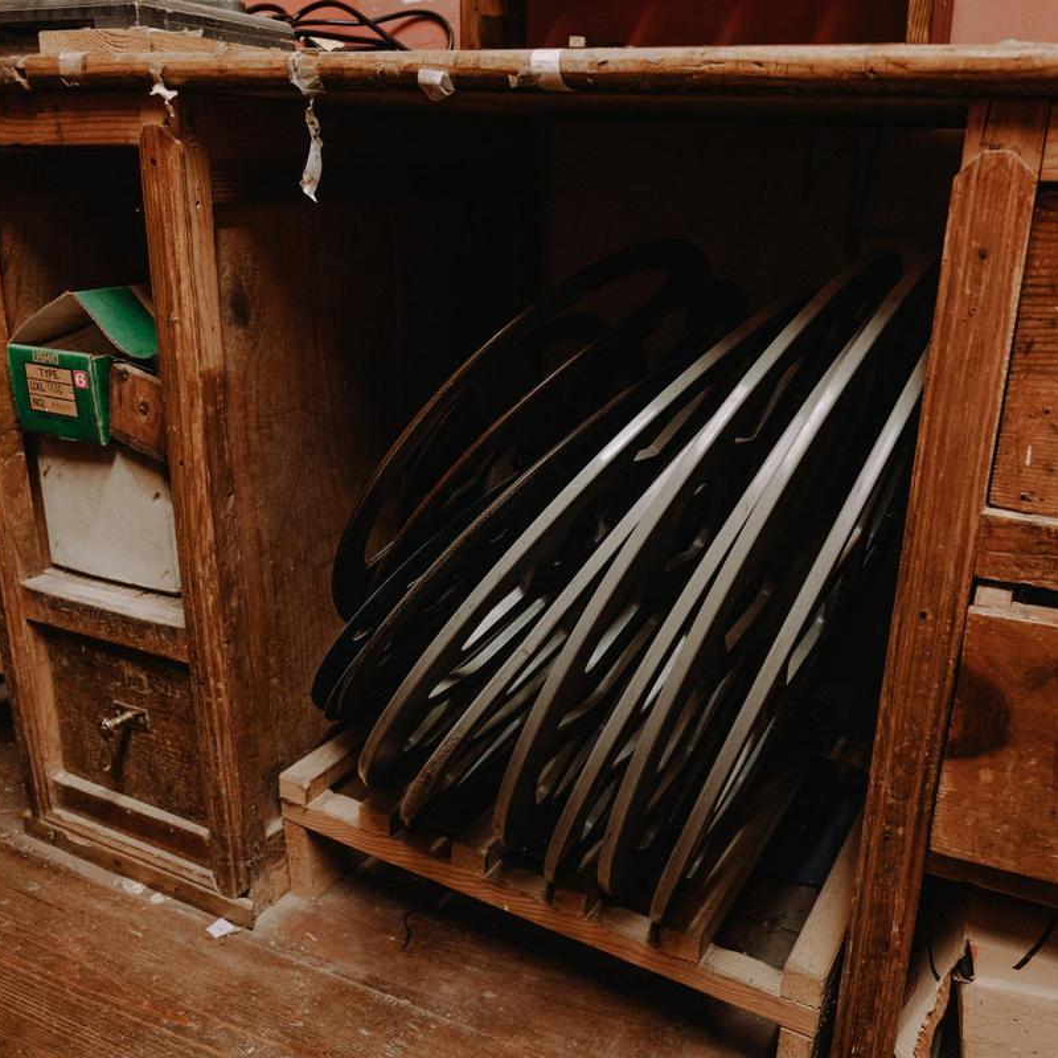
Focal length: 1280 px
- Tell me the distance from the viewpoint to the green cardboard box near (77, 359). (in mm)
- 1161 mm
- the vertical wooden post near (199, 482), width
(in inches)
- 2.0 in
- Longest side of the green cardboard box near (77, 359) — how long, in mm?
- 167 mm
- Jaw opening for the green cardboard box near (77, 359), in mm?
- 95 mm
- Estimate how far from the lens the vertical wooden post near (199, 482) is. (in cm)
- 111.3 cm
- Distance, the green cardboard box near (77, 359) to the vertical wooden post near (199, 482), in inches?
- 6.9 in
